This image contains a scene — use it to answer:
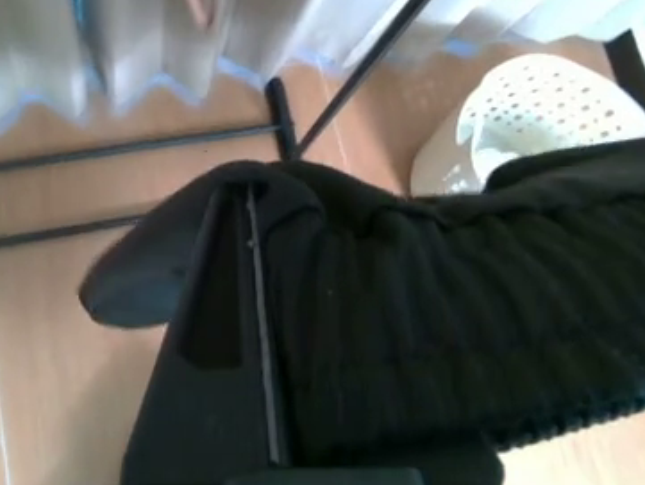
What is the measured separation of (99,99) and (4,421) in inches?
27.91

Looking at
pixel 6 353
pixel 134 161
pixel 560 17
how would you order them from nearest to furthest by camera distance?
pixel 6 353 < pixel 134 161 < pixel 560 17

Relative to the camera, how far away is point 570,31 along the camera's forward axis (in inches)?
64.29

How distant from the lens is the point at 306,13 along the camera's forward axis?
1.09 m

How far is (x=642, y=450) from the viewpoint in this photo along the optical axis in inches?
58.90

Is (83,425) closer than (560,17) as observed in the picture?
Yes

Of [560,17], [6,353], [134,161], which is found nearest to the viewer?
[6,353]

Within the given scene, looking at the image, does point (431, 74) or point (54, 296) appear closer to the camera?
point (54, 296)

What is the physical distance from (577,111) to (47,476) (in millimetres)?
1328

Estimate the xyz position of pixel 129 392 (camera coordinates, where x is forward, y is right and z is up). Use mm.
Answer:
(1152, -390, -304)

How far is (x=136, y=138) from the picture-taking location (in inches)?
49.88

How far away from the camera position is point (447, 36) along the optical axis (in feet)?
4.57

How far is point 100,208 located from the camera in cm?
121.1

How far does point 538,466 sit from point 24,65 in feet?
4.58

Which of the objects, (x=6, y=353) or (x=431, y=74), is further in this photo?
(x=431, y=74)

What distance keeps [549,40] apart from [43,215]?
4.525ft

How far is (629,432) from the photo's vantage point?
4.913ft

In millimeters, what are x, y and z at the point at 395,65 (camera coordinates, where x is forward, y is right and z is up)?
(1519, 181, 453)

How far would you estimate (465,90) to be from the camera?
1573 millimetres

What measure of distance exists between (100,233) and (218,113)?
1.289 feet

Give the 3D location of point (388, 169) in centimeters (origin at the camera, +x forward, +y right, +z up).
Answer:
(145.2, 15.4, 18.0)

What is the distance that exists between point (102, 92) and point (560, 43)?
123.8 centimetres

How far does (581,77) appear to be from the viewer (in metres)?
1.28
